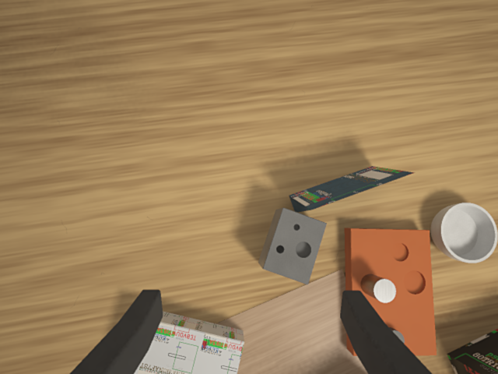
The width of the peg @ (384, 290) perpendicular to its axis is 2.2 cm.
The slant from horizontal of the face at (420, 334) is 0°.
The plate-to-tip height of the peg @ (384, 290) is 2.8 cm.
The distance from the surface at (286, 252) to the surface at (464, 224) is 22.0 cm.
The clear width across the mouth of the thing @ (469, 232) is 5.8 cm.
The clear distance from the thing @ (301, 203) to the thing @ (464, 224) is 7.0 cm.
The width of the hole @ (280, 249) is 0.8 cm.
